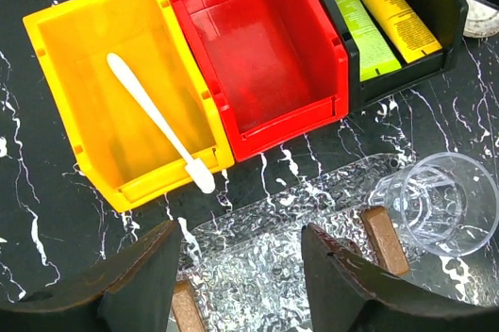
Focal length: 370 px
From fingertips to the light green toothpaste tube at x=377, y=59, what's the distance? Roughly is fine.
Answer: Measured from the fingertips, the light green toothpaste tube at x=377, y=59 is 275 mm away.
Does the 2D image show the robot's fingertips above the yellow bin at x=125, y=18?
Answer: No.
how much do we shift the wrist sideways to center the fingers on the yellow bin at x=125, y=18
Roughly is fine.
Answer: Compared with the fingertips, the yellow bin at x=125, y=18 sits off to the side by 110 mm to the left.
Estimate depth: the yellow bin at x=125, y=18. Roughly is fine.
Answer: The camera sees the yellow bin at x=125, y=18 at a depth of 341 mm.
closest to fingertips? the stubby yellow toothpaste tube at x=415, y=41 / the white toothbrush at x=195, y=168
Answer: Among the stubby yellow toothpaste tube at x=415, y=41 and the white toothbrush at x=195, y=168, the end effector's fingertips are closer to the white toothbrush.
